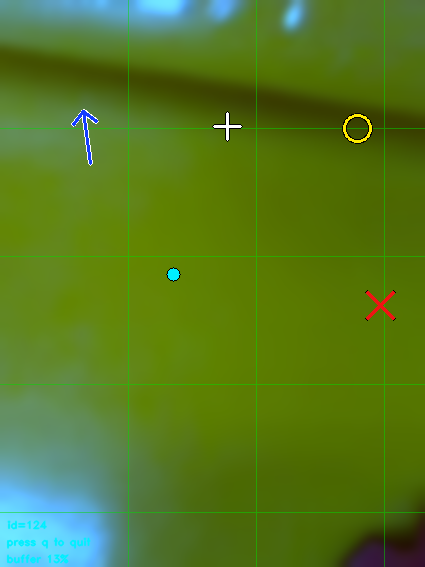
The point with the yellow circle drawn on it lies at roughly 0.182 metres from the camera.
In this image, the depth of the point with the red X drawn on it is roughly 0.194 metres.
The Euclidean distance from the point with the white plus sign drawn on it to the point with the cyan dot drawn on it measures 0.036 metres.
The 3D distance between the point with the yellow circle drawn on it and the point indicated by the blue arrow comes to 0.058 metres.
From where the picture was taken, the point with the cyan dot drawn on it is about 0.193 metres away.
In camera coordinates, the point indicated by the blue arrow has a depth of 0.181 metres.
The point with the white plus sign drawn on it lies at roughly 0.182 metres from the camera.
